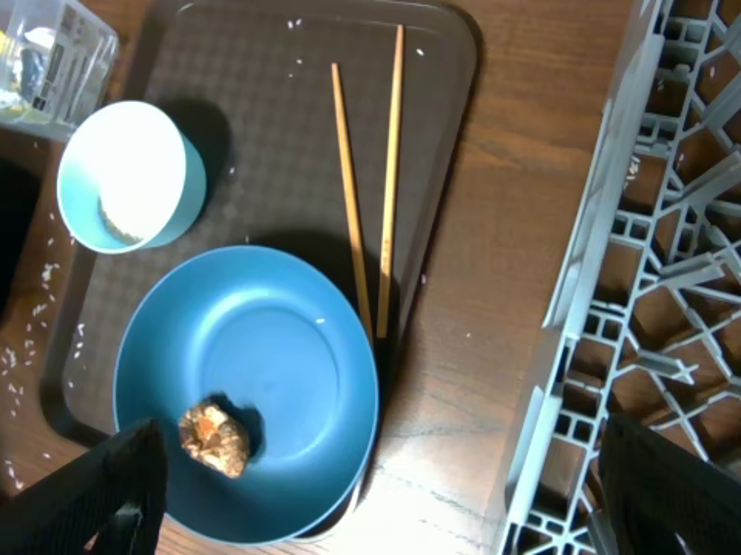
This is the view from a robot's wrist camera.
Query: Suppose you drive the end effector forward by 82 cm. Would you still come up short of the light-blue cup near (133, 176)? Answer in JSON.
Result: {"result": false}
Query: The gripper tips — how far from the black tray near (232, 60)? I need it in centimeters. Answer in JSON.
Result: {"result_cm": 41.3}
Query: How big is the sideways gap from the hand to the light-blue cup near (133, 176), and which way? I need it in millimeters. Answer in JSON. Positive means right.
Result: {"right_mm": -216}
